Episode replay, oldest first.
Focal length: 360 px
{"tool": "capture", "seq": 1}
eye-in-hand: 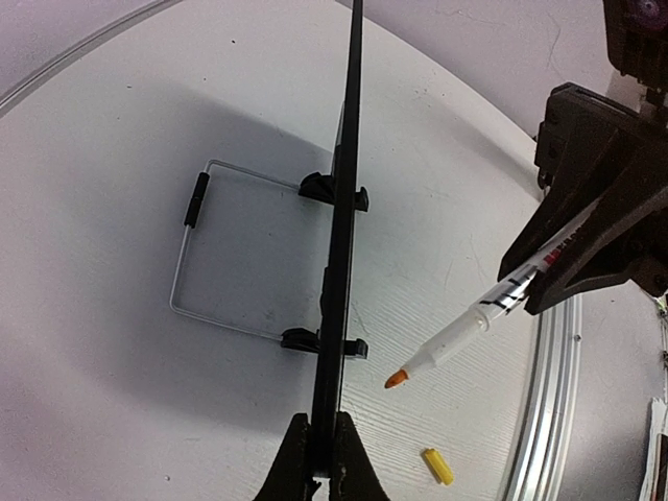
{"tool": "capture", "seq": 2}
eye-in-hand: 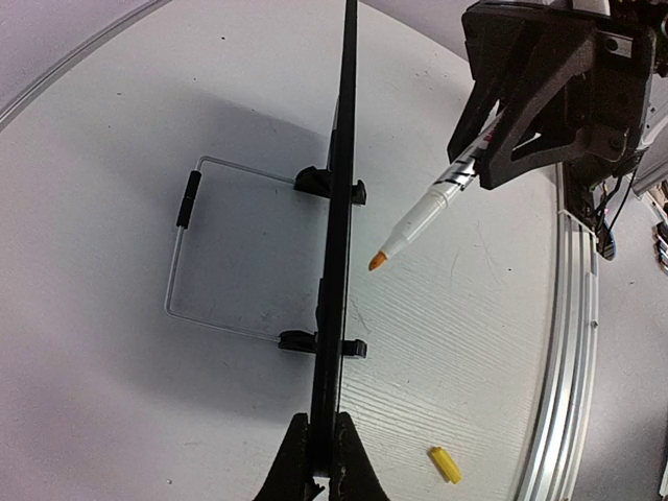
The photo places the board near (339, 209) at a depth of 96 millimeters.
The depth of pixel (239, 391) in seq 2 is 261 millimeters.
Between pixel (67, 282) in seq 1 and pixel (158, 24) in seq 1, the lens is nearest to pixel (67, 282) in seq 1.
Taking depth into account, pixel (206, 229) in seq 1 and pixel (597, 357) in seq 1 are 584 millimeters apart.
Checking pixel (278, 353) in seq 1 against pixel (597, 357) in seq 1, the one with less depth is pixel (278, 353) in seq 1.
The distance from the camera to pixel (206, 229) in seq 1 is 311 millimeters.
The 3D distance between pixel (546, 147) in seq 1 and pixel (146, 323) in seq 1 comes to 298 millimeters.
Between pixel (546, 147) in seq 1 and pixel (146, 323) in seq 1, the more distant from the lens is pixel (146, 323) in seq 1.
